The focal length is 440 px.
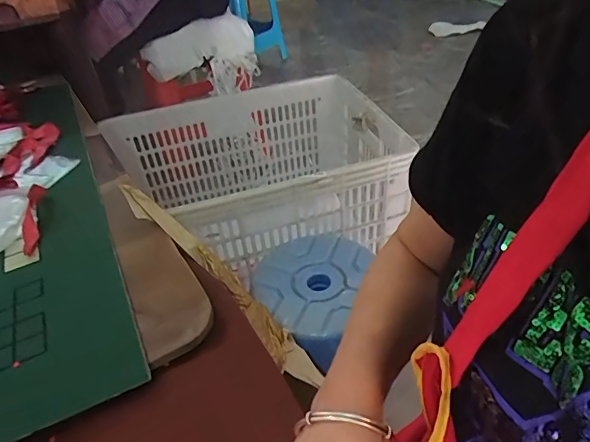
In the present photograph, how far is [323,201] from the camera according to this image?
0.909m

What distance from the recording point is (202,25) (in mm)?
1442

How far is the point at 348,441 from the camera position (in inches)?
9.33

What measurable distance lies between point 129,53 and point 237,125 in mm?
528

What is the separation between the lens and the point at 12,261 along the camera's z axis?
538 millimetres

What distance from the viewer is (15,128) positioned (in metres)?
0.786

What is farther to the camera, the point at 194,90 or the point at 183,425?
the point at 194,90

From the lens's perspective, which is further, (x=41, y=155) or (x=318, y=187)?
(x=318, y=187)

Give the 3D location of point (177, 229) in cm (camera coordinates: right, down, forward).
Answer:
(-15.4, 1.1, 58.2)

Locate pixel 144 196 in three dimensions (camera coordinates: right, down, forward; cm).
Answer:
(-20.3, -3.3, 59.7)

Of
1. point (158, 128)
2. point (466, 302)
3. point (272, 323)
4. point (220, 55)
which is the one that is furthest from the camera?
point (220, 55)

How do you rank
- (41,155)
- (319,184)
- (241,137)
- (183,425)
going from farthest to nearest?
(241,137) → (319,184) → (41,155) → (183,425)

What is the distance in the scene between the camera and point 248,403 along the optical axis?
412 mm

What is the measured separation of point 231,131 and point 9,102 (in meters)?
0.556

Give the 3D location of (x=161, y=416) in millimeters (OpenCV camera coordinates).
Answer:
(-116, 169, 383)

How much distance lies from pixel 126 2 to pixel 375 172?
0.840m

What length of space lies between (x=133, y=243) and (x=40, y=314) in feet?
0.429

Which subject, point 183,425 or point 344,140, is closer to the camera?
point 183,425

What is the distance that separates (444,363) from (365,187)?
0.717 m

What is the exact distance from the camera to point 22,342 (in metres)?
0.443

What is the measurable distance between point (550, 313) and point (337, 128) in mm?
1220

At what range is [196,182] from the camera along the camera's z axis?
1.344m

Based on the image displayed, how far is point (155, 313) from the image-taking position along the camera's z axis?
0.459m
